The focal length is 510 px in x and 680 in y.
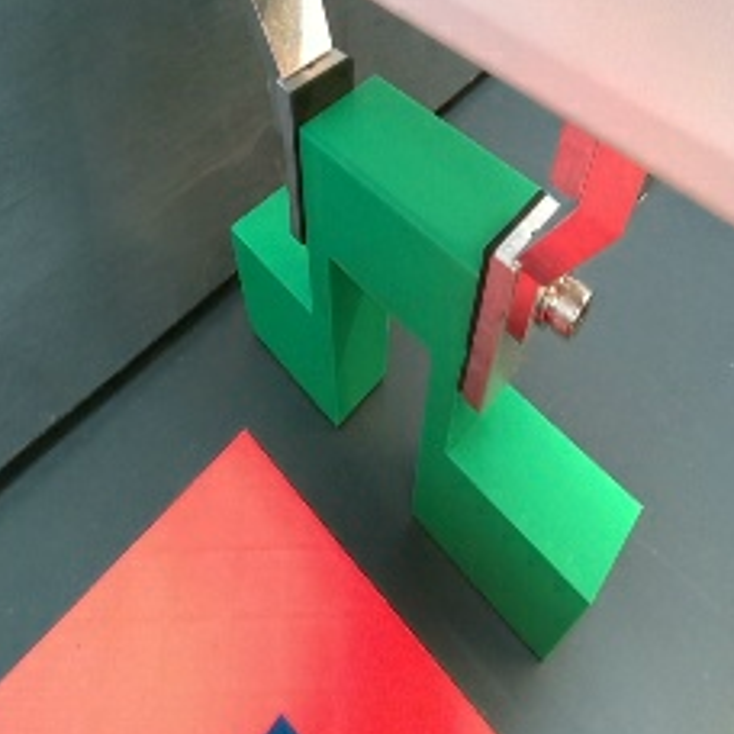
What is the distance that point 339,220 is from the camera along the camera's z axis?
5.91 inches

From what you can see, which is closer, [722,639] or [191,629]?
[191,629]

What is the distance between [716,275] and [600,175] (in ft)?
0.709

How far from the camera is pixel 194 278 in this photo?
23.5cm

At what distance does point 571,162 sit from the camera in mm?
96

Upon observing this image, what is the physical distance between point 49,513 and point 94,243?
8.5cm

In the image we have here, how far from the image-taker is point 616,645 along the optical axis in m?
0.171

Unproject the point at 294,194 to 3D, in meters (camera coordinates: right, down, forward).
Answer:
(-0.023, -0.041, 0.160)

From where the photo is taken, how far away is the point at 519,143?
31.3 centimetres

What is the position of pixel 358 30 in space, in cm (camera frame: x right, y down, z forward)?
(-0.5, -14.0, 28.3)

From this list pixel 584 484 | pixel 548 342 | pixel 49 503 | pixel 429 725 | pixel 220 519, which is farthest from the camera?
pixel 548 342

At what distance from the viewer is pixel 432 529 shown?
188 millimetres

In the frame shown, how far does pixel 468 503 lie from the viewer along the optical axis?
0.165m

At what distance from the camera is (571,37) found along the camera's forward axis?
6.3 cm

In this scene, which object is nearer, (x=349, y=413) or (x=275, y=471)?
(x=275, y=471)

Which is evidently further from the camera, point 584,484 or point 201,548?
point 584,484

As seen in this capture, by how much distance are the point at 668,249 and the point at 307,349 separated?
0.197 meters

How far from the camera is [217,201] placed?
9.49 inches

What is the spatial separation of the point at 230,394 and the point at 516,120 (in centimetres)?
22.6

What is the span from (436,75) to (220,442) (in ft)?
0.710

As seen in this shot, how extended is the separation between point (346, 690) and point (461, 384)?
68 mm

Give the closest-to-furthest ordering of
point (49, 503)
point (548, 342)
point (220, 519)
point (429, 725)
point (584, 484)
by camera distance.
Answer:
point (429, 725)
point (220, 519)
point (584, 484)
point (49, 503)
point (548, 342)

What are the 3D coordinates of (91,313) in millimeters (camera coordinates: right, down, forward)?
(-116, -17, 211)
